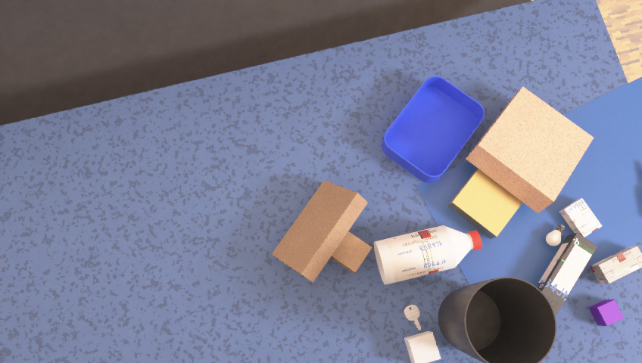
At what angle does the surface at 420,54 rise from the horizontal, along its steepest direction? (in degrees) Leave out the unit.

0

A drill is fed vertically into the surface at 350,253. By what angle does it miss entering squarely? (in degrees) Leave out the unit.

0

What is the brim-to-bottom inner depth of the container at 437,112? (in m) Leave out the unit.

0.04

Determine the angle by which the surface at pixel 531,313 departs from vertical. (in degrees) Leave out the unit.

2

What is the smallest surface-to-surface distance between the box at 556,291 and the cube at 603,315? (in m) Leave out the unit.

0.05

